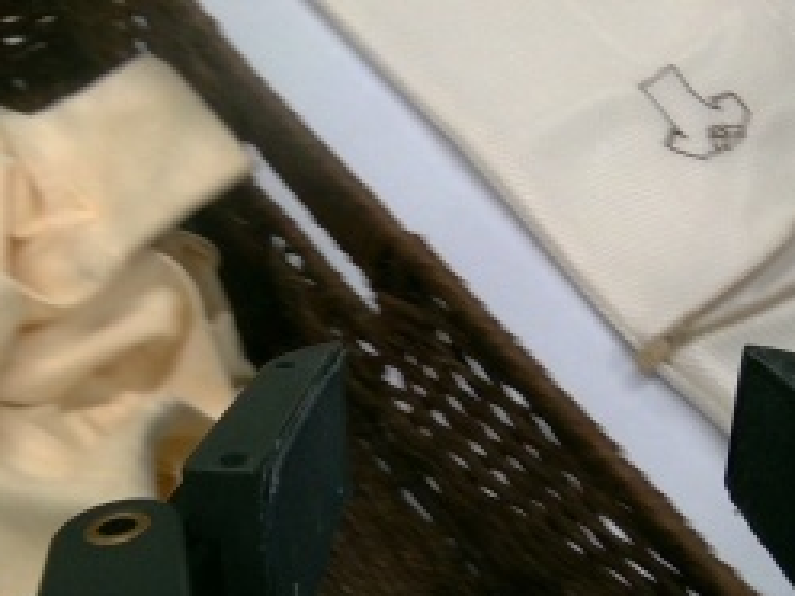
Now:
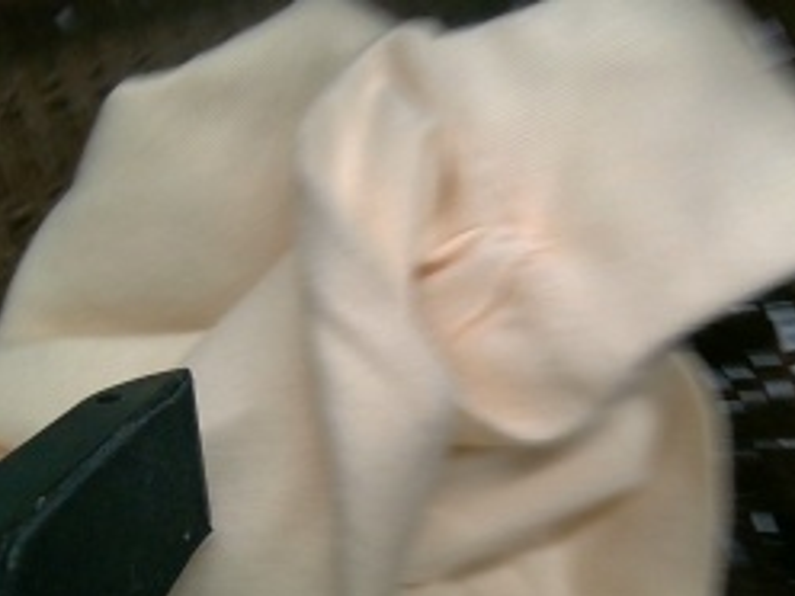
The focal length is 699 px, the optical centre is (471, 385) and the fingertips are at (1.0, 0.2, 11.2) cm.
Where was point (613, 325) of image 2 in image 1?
[111, 243]
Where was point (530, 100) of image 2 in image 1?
[78, 142]
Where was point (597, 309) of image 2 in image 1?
[106, 238]
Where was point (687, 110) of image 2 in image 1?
[160, 131]
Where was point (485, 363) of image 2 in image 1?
[49, 277]
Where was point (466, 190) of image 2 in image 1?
[44, 195]
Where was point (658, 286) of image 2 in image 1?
[134, 220]
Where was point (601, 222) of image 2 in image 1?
[119, 199]
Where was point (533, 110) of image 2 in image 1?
[81, 147]
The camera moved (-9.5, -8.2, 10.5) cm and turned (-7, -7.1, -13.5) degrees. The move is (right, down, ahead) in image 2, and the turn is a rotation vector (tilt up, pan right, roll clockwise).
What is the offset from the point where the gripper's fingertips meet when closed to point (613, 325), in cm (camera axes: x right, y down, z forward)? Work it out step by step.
Same point in image 1: (111, 243)
Lens distortion: small
With the camera's turn undone = (111, 243) rotated by (7, 7.1, 13.5) degrees = (254, 91)
Disparity in x = 254 - 613 = -359 px
Pixels from centre = 254 - 471 = -217 px
Depth = (focal length * move right - pixels from centre * move ahead) / disparity = (699 * (-9.5) - (-217) * 10.5) / (-359) = (-6640.5 - (-2278.5)) / (-359) = -4362 / (-359) = 12.2 cm
Right of the camera = (x - centre x) * depth / focal length = (613 - 471) * 12.2 / 699 = 2.5 cm
Down from the camera = (y - centre y) * depth / focal length = (325 - 385) * 12.2 / 699 = -1.0 cm
Offset = (right, down, depth) - fingertips = (2.5, -1.0, 12.2) - (1.0, 0.2, 11.2) = (1.5, -1.2, 1.0) cm
Would closing now pinch that exact spot? maybe
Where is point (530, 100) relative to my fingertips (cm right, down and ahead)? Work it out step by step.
Same point in image 1: (78, 142)
Lens distortion: small
With the camera's turn undone = (78, 142) rotated by (7, 7.1, 13.5) degrees = (242, -18)
Disparity in x = 242 - 530 = -288 px
Pixels from centre = 242 - 471 = -229 px
Depth = (focal length * move right - pixels from centre * move ahead) / disparity = (699 * (-9.5) - (-229) * 10.5) / (-288) = (-6640.5 - (-2404.5)) / (-288) = -4236 / (-288) = 14.7 cm
Right of the camera = (x - centre x) * depth / focal length = (530 - 471) * 14.7 / 699 = 1.2 cm
Down from the camera = (y - centre y) * depth / focal length = (100 - 385) * 14.7 / 699 = -6.0 cm
Offset = (right, down, depth) - fingertips = (1.2, -6.0, 14.7) - (1.0, 0.2, 11.2) = (0.2, -6.2, 3.5) cm
Would closing now pinch that exact spot? no
